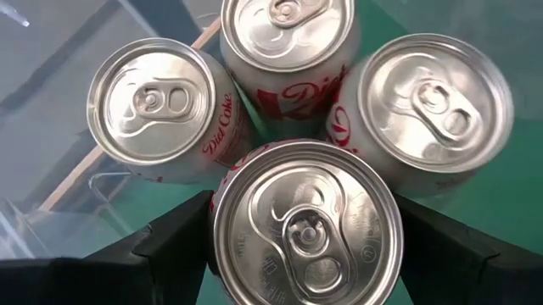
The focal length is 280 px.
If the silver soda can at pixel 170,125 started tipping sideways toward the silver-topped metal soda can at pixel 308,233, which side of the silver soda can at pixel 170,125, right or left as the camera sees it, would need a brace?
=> Right
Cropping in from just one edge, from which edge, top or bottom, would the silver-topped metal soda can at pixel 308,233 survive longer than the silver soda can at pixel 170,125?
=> Top
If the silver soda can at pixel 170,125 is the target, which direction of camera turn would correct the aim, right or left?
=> Left
